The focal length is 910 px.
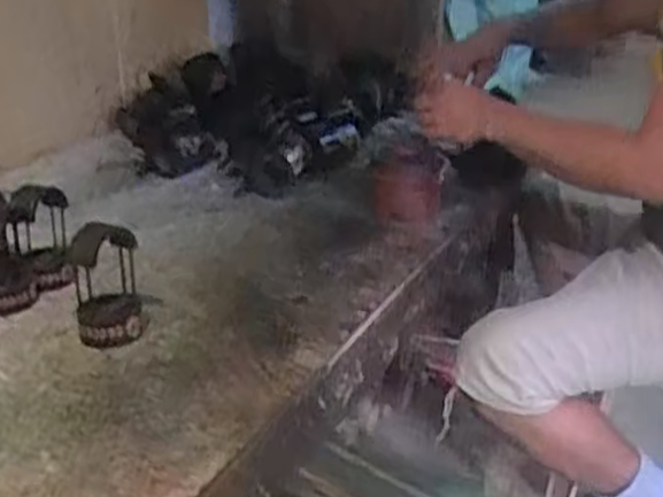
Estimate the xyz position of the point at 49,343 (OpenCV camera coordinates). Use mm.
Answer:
(-277, 94, 914)

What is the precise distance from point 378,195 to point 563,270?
58.1 centimetres

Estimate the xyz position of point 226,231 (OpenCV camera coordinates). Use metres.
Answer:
(-0.134, -0.022, 1.180)

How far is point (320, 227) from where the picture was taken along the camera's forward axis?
1.21 meters

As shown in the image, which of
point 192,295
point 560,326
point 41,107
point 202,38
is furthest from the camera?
point 202,38

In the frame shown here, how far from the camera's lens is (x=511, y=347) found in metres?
1.21

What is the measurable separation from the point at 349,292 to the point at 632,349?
442 mm

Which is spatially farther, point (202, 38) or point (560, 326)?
point (202, 38)

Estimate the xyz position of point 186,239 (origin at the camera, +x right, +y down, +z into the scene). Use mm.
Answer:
(-183, -12, 1164)

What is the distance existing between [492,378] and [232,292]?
38.7cm

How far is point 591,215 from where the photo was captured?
1.75 m

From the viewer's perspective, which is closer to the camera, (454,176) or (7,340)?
(7,340)

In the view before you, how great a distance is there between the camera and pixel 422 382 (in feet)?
6.29

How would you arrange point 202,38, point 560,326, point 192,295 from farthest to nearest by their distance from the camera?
point 202,38, point 560,326, point 192,295

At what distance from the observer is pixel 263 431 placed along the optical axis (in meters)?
0.82

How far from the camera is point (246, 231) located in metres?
1.18

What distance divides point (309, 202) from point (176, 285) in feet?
1.00

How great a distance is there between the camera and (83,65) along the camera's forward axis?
1452 millimetres

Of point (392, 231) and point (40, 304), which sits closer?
point (40, 304)

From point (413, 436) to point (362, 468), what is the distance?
0.41m

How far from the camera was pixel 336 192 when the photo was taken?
4.280 feet

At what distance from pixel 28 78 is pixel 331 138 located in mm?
460

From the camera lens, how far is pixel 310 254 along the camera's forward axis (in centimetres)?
112.8
